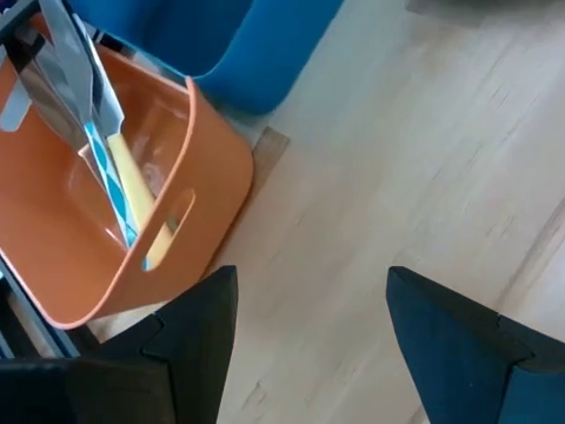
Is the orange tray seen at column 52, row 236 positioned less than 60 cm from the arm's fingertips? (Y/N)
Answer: Y
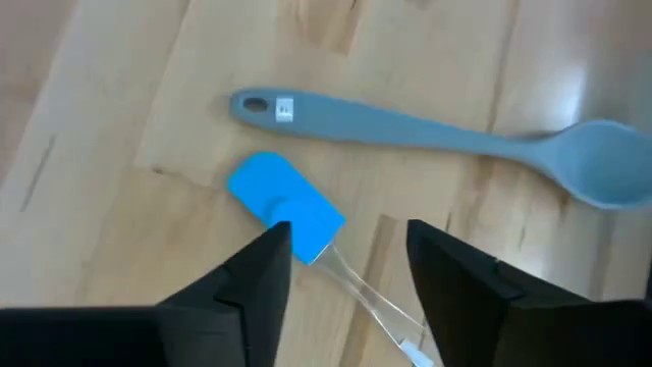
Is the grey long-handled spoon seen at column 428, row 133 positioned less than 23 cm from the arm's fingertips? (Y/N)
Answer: Y
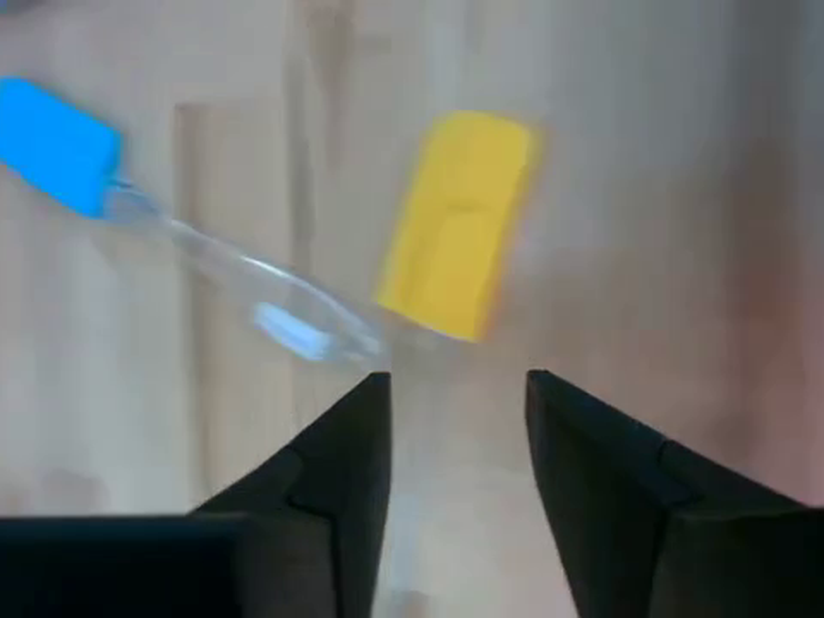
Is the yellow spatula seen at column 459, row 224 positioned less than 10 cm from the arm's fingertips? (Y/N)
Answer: Y
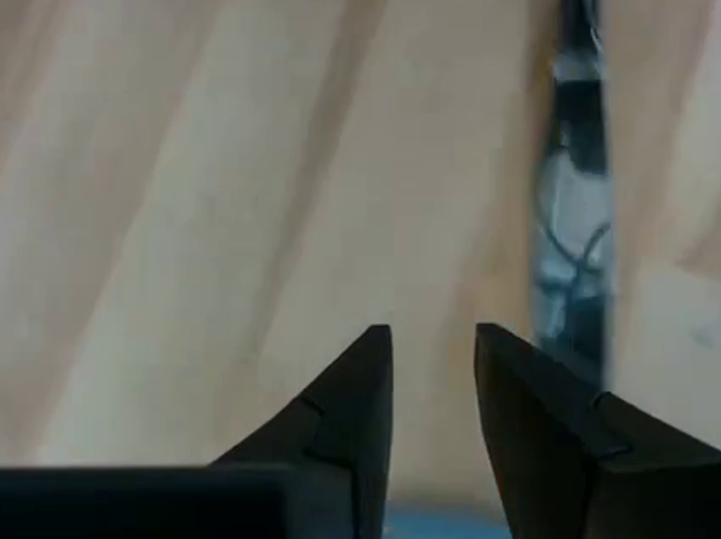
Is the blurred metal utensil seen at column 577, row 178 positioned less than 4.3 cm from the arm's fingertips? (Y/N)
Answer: N
